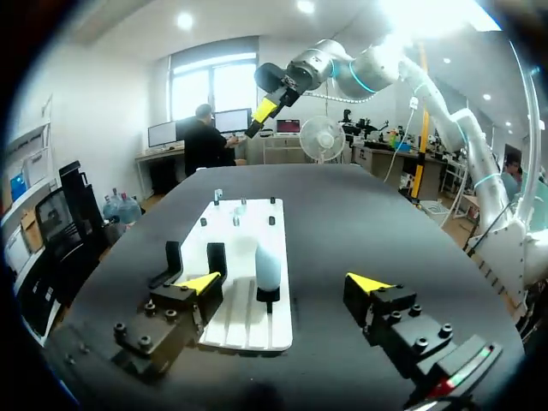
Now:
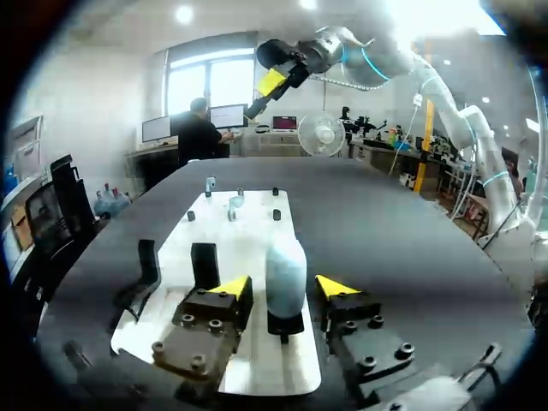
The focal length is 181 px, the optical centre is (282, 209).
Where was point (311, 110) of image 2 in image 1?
[313, 113]
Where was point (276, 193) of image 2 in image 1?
[273, 202]
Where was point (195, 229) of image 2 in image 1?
[207, 232]
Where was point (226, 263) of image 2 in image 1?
[232, 258]
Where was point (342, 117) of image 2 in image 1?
[344, 120]
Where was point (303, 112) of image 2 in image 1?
[306, 116]
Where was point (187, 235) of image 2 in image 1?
[200, 237]
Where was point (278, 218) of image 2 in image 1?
[273, 223]
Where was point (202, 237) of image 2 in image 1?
[213, 238]
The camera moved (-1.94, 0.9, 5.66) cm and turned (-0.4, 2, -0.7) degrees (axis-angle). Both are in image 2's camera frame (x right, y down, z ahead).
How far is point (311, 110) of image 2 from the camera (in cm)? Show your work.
In image 1: (313, 113)
Lens distortion: too large to triangulate
Depth by eye ≈ 237.8 cm
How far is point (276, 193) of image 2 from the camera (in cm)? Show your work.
In image 1: (273, 202)
Lens distortion: small
Corrected for the turn = (273, 202) rotated by (0.4, -2, 0.7) degrees = (267, 201)
Parallax in x = 267 − 276 = -9 px, too small to triangulate
Depth by eye ≈ 30.4 cm
